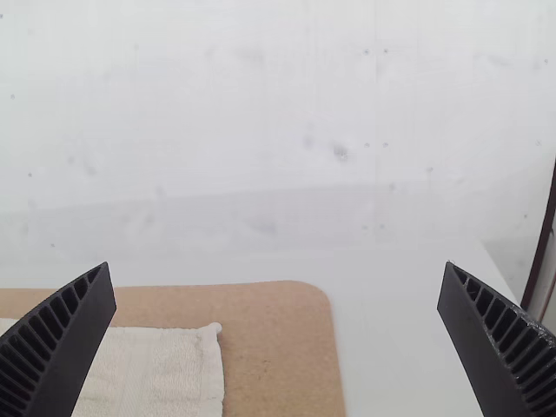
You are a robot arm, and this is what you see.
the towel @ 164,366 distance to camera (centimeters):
36
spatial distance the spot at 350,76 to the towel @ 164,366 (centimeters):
50
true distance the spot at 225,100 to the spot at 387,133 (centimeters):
25
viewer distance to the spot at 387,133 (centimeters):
73
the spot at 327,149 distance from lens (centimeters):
74
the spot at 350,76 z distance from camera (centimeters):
68
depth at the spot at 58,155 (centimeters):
71
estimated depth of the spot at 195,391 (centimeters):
34
